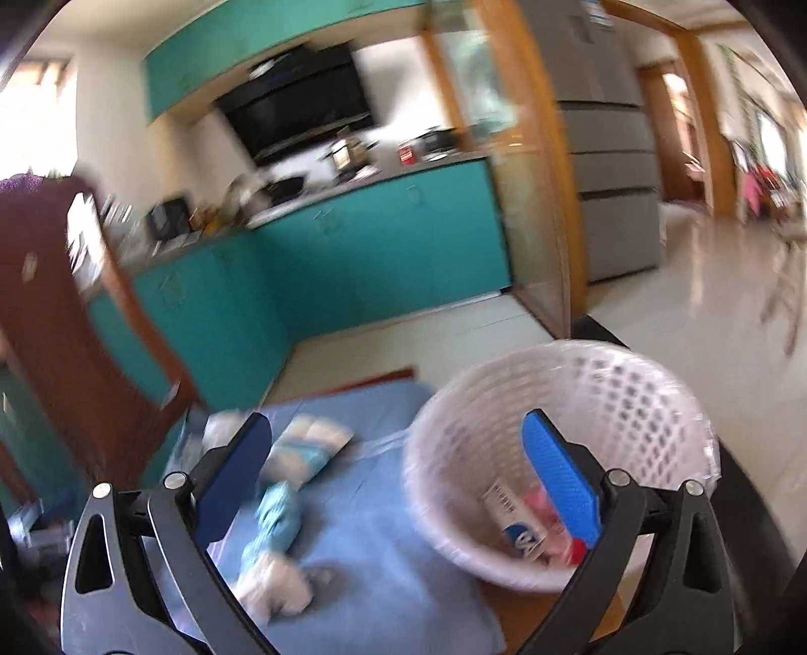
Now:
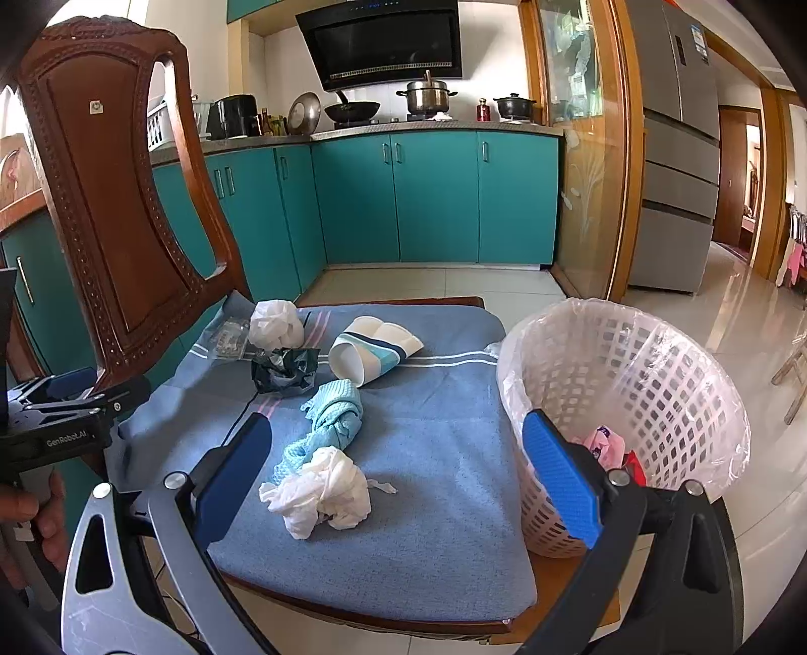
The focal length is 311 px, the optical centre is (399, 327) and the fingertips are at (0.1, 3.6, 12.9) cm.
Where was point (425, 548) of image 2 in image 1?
[359, 625]
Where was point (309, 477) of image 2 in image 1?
[252, 577]
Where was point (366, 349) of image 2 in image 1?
[294, 456]
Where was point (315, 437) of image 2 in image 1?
[261, 541]
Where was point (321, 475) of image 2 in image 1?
[259, 575]
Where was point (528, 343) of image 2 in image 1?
[448, 414]
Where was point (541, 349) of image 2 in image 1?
[470, 412]
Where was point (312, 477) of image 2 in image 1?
[254, 576]
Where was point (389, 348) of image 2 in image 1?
[315, 450]
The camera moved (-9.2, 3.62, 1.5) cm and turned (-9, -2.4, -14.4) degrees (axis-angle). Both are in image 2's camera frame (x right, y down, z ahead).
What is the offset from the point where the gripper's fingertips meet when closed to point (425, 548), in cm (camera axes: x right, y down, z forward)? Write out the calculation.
Match in image 1: (359, 625)
Lens distortion: too large to triangulate
Estimated depth ≈ 16.8 cm
Right of the camera ≈ 1.7 cm
Down from the camera ≈ 14.8 cm
From the fingertips = (right, down, depth) - fingertips = (1.7, 14.8, 16.8) - (0.1, 3.6, 12.9) = (1.6, 11.2, 3.9) cm
Between the fingers? no
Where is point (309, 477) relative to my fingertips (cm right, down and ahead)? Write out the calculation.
Match in image 1: (252, 577)
Lens distortion: too large to triangulate
Estimated depth ≈ 17.9 cm
Right of the camera ≈ -5.9 cm
Down from the camera ≈ 9.8 cm
From the fingertips = (right, down, depth) - fingertips = (-5.9, 9.8, 17.9) - (0.1, 3.6, 12.9) = (-6.0, 6.2, 5.0) cm
Between the fingers? no
